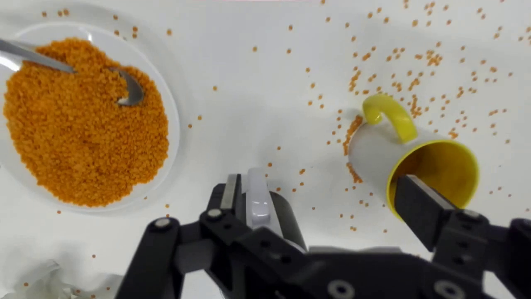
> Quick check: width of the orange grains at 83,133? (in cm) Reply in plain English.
Looks like 16.1 cm.
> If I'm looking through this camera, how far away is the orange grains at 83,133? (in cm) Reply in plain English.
It's 29.0 cm away.
